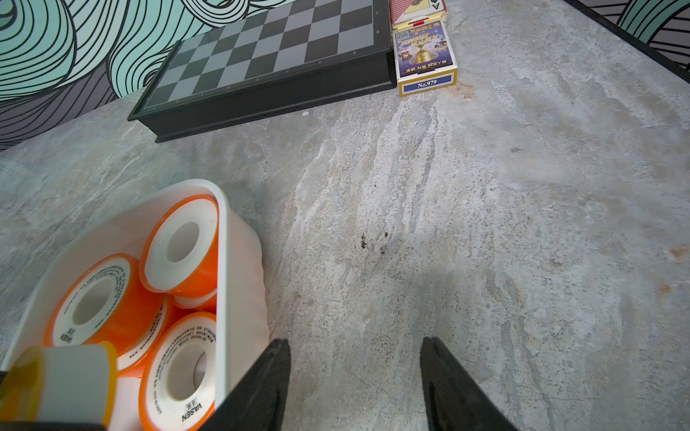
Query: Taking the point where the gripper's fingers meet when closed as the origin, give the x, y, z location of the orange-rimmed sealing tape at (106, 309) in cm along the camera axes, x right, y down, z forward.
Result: (-16.8, 1.1, 7.1)
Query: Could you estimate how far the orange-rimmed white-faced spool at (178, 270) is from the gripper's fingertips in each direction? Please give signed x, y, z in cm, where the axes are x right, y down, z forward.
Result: (-11.9, -1.4, 7.1)
